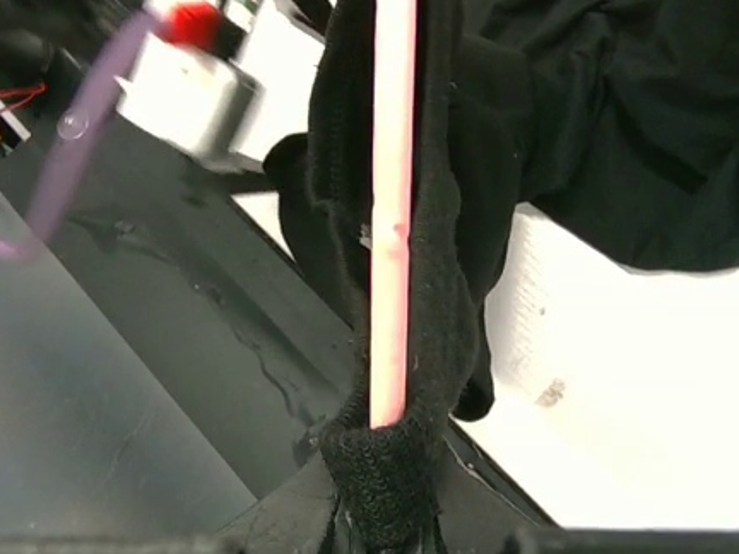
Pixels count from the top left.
depth of the surface at x=24, y=11 (cm): 33.0
the surface at x=96, y=329 to the surface at x=662, y=495 dist (cm): 42.7
depth diff the surface at x=96, y=329 - the surface at x=662, y=495 (cm): 13.2
distance camera to the surface at x=228, y=229 (cm): 52.6
the surface at x=671, y=38 camera depth (cm): 39.6
the surface at x=671, y=38–the surface at x=228, y=229 distance (cm): 33.0
camera range to the surface at x=664, y=300 (cm): 43.1
3D distance between the surface at x=24, y=11 and the surface at x=527, y=407 (cm): 35.7
